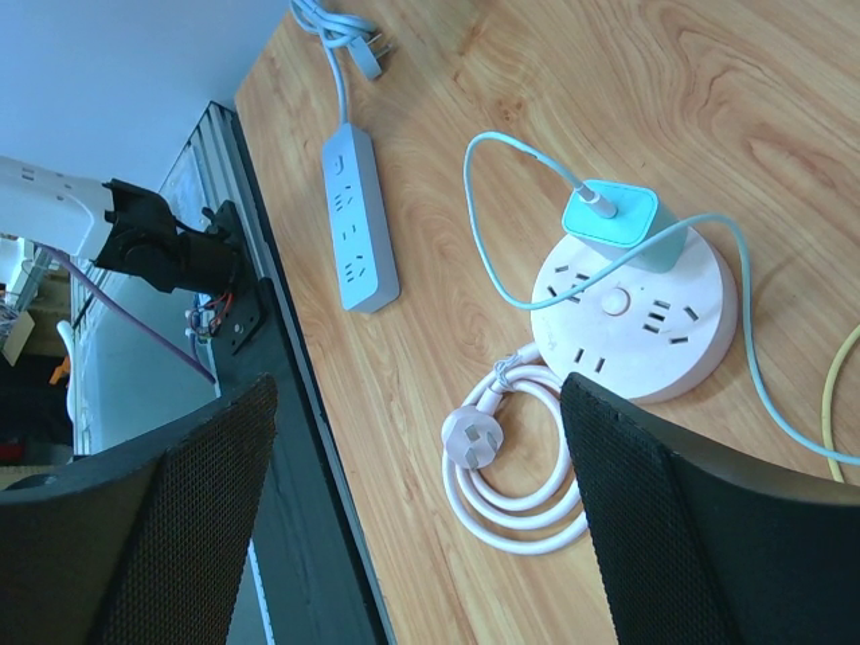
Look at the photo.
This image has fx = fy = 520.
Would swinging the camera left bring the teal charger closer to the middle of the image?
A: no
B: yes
A
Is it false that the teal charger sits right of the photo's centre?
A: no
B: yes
A
